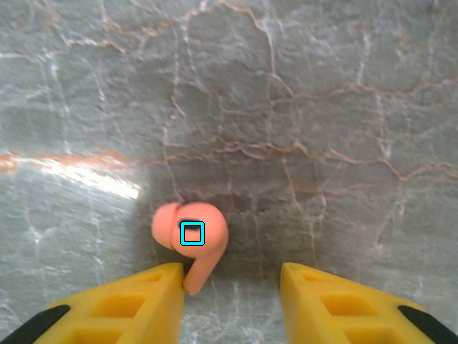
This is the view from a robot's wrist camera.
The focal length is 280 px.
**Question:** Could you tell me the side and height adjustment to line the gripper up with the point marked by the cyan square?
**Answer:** Left by 1.1 cm, up by 2.3 cm.

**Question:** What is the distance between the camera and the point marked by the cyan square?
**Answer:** 7.8 cm.

